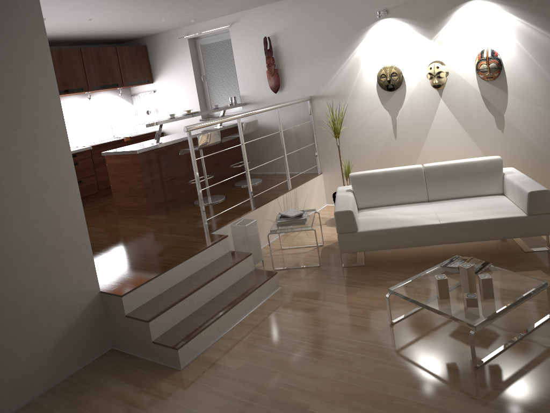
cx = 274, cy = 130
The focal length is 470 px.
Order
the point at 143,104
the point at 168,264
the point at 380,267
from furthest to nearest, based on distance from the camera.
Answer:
the point at 143,104 > the point at 380,267 > the point at 168,264

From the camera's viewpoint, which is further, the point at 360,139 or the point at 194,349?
the point at 360,139

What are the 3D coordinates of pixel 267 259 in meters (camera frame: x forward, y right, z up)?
(4.82, -0.07, -1.31)

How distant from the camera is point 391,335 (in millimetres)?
3148

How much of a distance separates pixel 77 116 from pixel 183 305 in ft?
15.8

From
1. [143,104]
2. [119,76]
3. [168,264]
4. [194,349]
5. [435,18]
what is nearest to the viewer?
[194,349]

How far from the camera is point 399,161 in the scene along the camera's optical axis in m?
5.72

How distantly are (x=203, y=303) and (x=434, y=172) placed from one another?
249cm

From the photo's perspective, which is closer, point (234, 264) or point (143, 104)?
point (234, 264)

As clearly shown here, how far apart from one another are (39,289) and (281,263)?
88.1 inches

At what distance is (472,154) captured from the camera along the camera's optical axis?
17.1 ft

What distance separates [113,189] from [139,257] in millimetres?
1938

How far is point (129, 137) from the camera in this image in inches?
295

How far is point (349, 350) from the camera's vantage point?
3062mm

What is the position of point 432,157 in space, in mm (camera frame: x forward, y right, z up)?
(5485, 1838, -311)

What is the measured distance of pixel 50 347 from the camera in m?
3.19

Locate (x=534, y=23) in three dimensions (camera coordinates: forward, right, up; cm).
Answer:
(467, 258, 107)

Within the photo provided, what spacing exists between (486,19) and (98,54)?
530 cm

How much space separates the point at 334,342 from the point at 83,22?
4.48 meters

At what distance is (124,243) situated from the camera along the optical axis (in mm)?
4593

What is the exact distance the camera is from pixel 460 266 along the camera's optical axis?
9.99 ft

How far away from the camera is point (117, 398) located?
2.94 meters

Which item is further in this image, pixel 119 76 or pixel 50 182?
pixel 119 76
